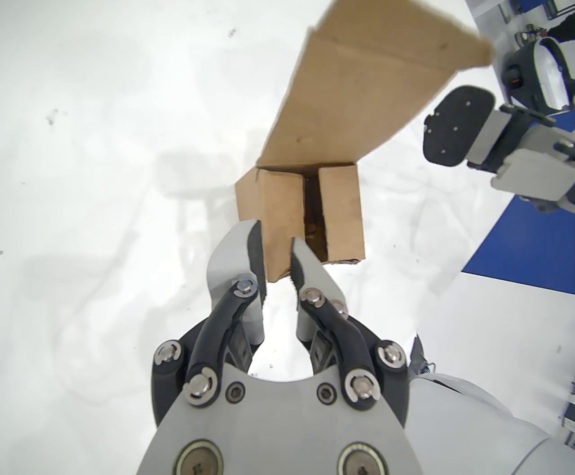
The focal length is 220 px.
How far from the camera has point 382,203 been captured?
279 mm

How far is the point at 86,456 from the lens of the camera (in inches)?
7.17

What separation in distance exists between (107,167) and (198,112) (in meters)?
0.092

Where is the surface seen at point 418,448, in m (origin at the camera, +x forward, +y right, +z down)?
(0.311, 0.221, 0.326)

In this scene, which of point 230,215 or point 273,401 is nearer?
point 273,401

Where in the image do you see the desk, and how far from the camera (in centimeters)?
(90, 135), 16.6 centimeters

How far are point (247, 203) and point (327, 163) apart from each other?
0.227 ft

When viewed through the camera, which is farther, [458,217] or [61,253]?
[458,217]

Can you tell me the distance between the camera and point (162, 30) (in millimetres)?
175

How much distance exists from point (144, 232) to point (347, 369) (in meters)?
0.195

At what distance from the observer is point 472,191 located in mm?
347

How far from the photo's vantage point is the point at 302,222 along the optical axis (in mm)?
156

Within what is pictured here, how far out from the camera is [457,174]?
32.9 centimetres

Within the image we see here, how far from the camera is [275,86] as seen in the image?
0.711ft

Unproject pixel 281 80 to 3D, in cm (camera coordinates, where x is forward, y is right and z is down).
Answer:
(21.9, 0.2, -17.0)

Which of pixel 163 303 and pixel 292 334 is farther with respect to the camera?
pixel 292 334

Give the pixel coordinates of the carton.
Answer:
(323, 135)

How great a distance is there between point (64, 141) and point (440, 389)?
0.605m

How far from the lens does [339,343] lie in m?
0.069
